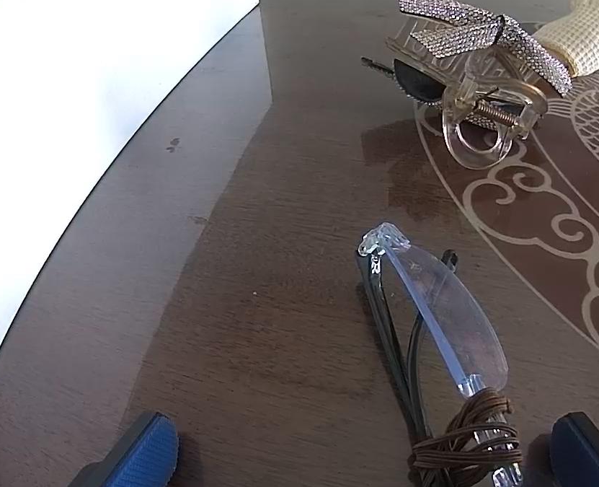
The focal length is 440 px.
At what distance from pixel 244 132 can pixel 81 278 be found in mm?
105

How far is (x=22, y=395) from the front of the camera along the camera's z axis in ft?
0.463

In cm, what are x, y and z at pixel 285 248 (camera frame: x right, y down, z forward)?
(-0.5, 0.2, 16.7)

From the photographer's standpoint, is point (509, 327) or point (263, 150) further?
point (263, 150)

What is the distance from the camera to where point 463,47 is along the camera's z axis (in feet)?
0.488

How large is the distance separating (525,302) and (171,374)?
0.404 ft

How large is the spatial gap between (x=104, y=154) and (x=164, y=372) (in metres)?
0.124

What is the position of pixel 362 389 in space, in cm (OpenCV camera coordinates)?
(1.8, 4.4, 12.8)

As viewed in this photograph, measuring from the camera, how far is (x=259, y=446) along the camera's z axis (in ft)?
0.398

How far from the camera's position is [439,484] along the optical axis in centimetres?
10.5

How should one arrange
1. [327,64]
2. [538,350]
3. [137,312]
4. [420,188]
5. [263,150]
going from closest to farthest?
[538,350] < [137,312] < [420,188] < [263,150] < [327,64]

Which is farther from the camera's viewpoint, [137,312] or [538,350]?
[137,312]

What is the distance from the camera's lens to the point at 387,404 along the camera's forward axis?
124mm

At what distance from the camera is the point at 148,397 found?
13.6 cm

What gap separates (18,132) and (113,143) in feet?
0.222

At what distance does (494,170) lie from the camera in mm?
181

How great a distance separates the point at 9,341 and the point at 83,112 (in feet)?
0.347

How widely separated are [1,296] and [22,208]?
37 mm

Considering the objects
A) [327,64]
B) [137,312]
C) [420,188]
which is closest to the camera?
[137,312]

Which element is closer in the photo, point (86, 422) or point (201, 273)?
point (86, 422)

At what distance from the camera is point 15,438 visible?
13.0 centimetres

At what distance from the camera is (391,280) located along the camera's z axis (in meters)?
0.151

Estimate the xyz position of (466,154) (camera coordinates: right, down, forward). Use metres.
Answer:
(0.074, -0.042, 0.189)
